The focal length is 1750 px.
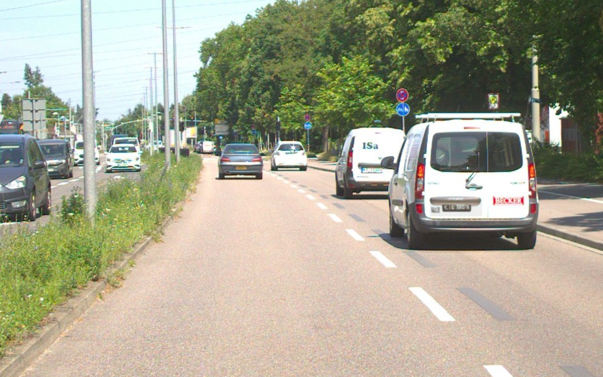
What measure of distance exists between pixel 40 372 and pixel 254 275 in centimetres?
820

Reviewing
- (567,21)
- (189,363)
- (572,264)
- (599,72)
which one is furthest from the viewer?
(599,72)

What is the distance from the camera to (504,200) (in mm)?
22805

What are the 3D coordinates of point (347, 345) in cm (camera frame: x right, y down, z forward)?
(34, 115, 1294)

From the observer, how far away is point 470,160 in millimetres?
23124

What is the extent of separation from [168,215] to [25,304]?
1606cm

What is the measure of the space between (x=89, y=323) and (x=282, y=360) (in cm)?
287

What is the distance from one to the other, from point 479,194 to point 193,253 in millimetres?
3900

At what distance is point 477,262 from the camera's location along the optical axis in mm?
21413

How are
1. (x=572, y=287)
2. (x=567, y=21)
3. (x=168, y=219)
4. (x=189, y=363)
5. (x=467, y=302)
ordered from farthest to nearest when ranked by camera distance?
(x=567, y=21) > (x=168, y=219) > (x=572, y=287) > (x=467, y=302) > (x=189, y=363)

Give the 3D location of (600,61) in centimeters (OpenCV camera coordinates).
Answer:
(908, -384, 5303)

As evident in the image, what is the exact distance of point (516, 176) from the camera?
22772 mm

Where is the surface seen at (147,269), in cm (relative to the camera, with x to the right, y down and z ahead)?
(-178, 93, 2020)

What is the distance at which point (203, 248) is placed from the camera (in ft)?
80.7

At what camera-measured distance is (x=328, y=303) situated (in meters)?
16.1

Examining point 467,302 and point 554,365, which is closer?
point 554,365

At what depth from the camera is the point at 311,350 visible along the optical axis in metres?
12.6

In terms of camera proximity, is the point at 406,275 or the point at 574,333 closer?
the point at 574,333

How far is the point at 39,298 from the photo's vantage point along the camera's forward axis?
14.2 metres

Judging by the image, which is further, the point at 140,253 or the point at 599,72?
the point at 599,72

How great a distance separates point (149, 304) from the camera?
16.0 m

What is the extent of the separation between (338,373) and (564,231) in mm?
16911

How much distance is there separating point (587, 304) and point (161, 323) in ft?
13.2
